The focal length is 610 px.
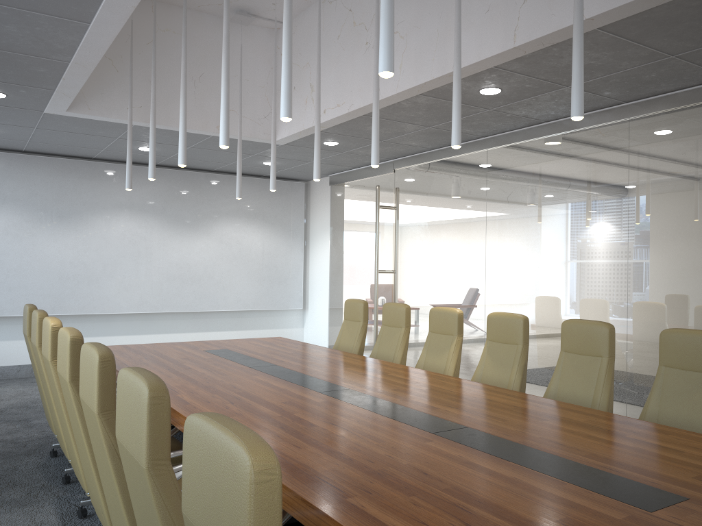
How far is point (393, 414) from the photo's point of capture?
12.0 feet

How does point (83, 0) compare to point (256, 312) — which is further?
point (256, 312)

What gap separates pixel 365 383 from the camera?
4.60 metres

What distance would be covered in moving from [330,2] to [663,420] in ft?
18.4

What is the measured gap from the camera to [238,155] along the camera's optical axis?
7633 mm

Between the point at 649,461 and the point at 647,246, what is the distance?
3.75 metres

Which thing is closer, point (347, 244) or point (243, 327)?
point (347, 244)

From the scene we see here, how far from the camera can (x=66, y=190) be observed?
960 centimetres

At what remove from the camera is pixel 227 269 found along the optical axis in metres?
11.0

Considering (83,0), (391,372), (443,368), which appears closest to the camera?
(83,0)

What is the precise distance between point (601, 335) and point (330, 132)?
4.49 meters

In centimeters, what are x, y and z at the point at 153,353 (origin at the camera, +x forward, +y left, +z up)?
(602, 195, -90)

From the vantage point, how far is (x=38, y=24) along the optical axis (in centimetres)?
442

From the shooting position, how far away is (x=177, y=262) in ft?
34.6

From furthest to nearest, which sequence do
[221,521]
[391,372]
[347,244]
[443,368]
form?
[347,244], [443,368], [391,372], [221,521]

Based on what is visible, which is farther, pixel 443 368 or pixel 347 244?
pixel 347 244

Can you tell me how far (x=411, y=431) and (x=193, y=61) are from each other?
6.03 m

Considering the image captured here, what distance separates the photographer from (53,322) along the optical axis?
3.91 metres

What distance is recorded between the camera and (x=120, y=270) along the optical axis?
10.0m

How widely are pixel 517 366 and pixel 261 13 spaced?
17.9ft

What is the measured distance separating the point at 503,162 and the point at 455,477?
226 inches

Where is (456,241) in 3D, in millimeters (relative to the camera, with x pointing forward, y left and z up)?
(8353, -1455, 297)

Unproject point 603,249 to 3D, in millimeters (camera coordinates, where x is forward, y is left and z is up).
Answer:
(6438, -2675, 142)
